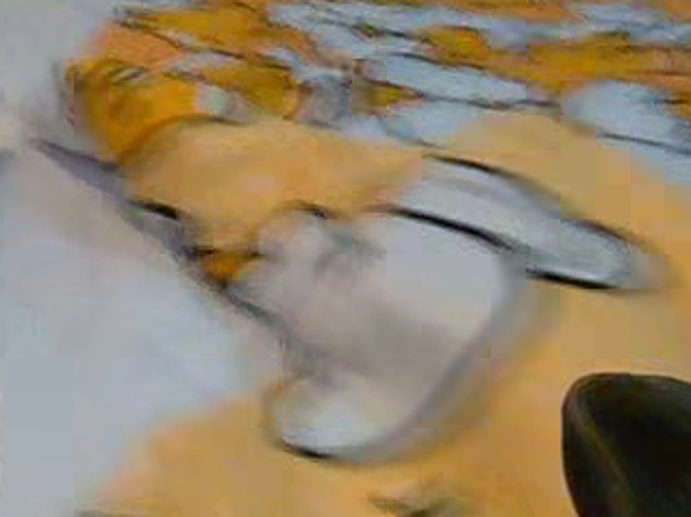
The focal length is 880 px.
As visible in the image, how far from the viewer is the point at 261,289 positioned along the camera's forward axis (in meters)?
0.389

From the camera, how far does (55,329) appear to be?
38.3 centimetres

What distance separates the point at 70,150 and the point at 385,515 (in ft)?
1.141

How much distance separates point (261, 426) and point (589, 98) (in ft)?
1.628

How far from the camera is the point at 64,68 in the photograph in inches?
19.92

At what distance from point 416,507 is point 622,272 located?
4.26 inches

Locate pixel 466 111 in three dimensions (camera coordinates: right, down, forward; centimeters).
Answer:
(8.2, -10.3, 66.5)

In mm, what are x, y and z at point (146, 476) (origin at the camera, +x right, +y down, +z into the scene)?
(-59, 65, 256)

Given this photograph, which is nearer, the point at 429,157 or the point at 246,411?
the point at 246,411

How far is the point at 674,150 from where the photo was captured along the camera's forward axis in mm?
621

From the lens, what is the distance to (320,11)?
89.6cm

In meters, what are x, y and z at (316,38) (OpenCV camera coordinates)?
(-0.029, -0.192, 0.805)

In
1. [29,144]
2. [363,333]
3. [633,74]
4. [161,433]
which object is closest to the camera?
[161,433]

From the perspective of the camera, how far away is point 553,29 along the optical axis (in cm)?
94.1

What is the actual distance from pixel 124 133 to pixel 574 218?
0.230 meters

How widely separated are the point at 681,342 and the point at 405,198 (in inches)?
4.70

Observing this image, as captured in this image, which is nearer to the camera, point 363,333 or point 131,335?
point 363,333

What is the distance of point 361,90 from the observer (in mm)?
684

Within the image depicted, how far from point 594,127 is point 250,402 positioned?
1.369ft

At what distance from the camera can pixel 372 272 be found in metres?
0.333

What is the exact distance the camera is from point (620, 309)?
29.7 centimetres

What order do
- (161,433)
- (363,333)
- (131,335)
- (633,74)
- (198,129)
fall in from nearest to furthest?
(161,433) < (363,333) < (131,335) < (198,129) < (633,74)
